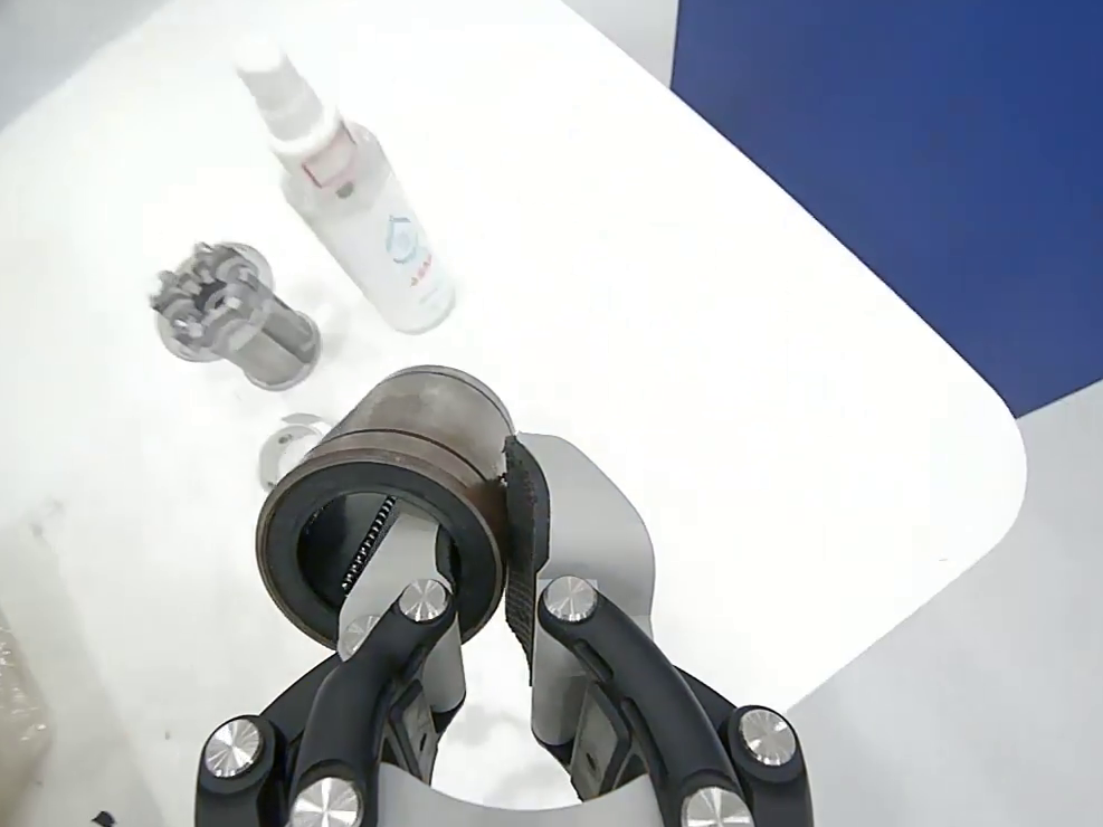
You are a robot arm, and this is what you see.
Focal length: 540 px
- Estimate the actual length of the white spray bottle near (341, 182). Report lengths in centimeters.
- It comes to about 13.1 cm.
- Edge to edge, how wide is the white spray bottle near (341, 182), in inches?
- 1.4 in or so.
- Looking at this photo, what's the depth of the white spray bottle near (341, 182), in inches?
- That's 7.1 in.
